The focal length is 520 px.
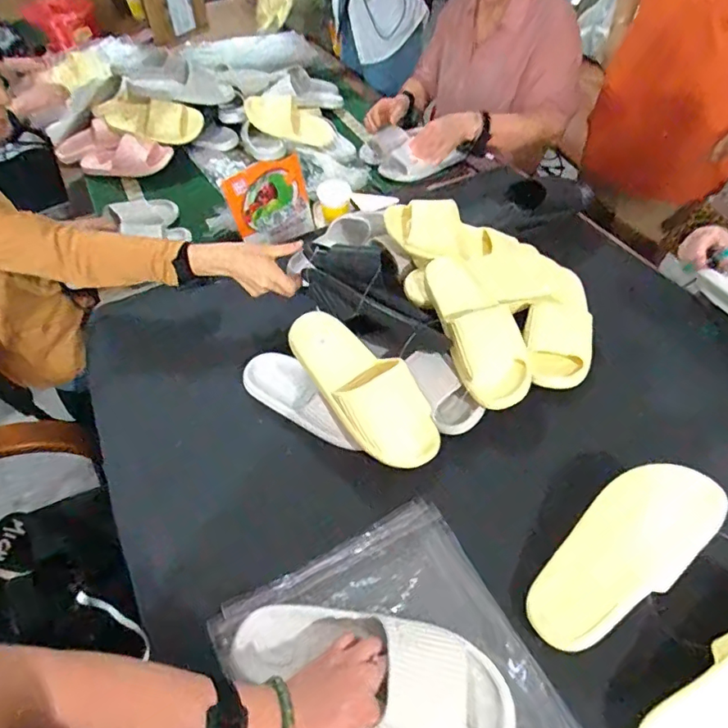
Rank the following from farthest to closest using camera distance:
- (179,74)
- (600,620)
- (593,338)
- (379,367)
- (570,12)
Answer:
(179,74)
(570,12)
(593,338)
(379,367)
(600,620)

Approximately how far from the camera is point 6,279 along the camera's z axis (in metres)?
1.003

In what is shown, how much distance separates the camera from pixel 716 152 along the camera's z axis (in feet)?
3.612

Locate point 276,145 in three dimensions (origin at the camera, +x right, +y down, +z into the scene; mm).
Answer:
(-234, -586, 1381)

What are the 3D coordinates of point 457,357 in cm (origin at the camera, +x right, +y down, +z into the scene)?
(13.3, -0.9, 73.6)

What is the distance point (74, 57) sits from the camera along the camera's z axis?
1.592m

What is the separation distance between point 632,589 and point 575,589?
2.20 inches

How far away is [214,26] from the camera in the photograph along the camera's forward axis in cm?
208.9

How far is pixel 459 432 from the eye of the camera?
731 mm

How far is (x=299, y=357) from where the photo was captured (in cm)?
73.8

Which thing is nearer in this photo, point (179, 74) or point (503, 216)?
point (503, 216)

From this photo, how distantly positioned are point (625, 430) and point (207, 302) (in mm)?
697

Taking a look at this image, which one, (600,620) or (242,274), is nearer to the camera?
(600,620)

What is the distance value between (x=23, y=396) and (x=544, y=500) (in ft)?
3.795

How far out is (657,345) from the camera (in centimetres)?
75.7

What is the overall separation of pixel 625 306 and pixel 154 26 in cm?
198.5

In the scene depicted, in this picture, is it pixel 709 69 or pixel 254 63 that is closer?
pixel 709 69

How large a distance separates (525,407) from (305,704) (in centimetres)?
45.7

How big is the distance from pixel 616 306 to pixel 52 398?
1420 mm

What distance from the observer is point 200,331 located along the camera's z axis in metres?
0.946

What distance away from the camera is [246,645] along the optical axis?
0.532 m

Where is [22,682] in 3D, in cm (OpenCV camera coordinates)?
(-21.3, 19.9, 32.2)

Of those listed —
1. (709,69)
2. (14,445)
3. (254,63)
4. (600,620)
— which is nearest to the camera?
(600,620)
